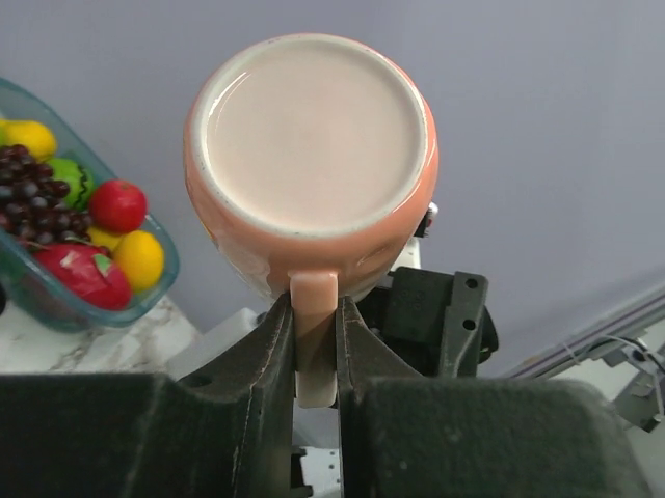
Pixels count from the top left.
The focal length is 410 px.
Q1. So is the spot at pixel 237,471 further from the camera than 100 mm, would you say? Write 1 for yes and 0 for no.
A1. 0

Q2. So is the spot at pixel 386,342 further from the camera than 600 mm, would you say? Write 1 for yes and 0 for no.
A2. 0

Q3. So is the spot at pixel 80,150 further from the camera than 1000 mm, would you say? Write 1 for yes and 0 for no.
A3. 0

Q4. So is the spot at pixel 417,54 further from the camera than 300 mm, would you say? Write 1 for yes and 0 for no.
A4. 1

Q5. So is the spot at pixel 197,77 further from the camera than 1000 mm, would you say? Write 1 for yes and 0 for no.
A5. 0

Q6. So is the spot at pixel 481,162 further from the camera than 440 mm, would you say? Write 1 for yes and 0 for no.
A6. 1

